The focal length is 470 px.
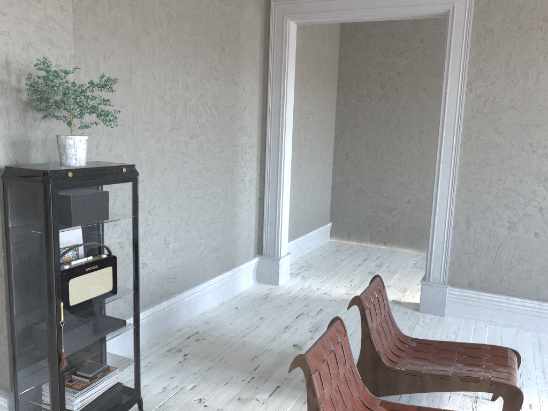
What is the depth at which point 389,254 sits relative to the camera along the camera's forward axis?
670 centimetres

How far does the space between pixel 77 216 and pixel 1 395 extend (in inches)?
41.6

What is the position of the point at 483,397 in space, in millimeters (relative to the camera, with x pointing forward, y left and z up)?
(3110, -1240, -1262)

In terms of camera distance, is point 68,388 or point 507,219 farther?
point 507,219

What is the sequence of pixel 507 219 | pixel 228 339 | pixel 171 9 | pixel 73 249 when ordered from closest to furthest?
pixel 73 249 → pixel 171 9 → pixel 228 339 → pixel 507 219

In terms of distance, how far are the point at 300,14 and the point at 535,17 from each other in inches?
83.2

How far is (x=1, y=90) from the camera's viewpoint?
224 cm

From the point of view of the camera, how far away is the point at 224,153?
4.43 meters

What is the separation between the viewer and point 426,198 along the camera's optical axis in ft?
22.1

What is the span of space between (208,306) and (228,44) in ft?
7.93

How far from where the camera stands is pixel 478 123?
4177 mm

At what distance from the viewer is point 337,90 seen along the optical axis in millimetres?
7068

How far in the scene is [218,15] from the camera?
4.11m

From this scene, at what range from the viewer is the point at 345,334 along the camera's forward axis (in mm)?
2483

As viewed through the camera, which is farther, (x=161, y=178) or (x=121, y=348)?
(x=161, y=178)

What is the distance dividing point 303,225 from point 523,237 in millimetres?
2943

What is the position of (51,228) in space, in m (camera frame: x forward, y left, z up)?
(2.07, 1.06, -0.10)

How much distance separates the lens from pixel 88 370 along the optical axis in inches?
92.4

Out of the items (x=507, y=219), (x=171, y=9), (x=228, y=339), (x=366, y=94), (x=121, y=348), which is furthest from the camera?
(x=366, y=94)

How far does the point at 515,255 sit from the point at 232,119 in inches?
112

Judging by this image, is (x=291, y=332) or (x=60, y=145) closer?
(x=60, y=145)

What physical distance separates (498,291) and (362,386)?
7.74 ft

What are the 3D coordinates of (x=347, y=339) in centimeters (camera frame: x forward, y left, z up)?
(249, -28, -70)
